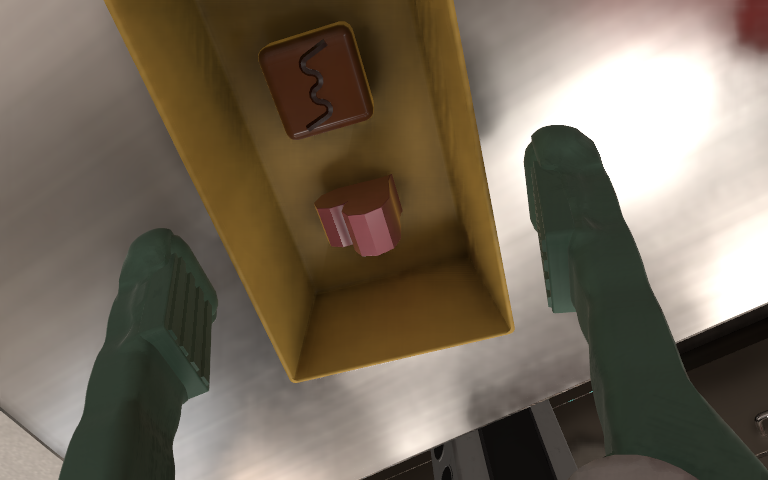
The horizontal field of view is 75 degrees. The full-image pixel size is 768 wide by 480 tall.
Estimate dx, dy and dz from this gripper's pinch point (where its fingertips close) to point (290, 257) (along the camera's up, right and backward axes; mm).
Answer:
(-10, -25, -34)

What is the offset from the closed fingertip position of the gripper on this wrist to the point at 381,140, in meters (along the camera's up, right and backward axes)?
(0.028, 0.006, -0.023)

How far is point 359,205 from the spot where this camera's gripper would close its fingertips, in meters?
0.012

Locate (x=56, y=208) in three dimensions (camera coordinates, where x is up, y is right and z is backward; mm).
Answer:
(11, -110, -168)

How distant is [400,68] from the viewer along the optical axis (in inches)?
5.83

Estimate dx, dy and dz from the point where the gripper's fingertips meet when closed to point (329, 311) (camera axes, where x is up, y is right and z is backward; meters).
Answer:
(-0.029, -0.012, -0.040)

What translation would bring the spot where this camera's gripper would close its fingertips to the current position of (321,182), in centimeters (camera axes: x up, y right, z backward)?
(1.5, -1.4, -2.9)

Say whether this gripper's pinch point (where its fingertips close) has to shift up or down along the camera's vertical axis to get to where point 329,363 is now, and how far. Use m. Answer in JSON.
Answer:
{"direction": "down", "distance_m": 0.042}

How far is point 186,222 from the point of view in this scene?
172 millimetres

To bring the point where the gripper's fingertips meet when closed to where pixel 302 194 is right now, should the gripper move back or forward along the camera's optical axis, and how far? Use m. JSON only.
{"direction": "forward", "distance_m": 0.031}

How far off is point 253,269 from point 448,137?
0.224 ft

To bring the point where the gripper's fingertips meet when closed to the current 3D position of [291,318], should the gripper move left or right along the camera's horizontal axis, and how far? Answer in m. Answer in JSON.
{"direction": "left", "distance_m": 0.023}

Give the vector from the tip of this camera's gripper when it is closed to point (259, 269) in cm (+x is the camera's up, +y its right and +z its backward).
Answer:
(-1.2, -2.9, -1.0)

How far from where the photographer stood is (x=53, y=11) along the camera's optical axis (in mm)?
140

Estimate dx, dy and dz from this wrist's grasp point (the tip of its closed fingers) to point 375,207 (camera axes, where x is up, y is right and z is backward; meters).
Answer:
(0.005, 0.004, -0.006)

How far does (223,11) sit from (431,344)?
11.2cm

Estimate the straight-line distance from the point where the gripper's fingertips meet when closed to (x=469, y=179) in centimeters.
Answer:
3.3

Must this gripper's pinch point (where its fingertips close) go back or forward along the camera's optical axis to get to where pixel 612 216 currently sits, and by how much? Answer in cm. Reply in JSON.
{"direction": "back", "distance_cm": 3.8}

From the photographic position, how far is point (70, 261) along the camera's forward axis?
0.178 m

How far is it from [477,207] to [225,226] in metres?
0.068
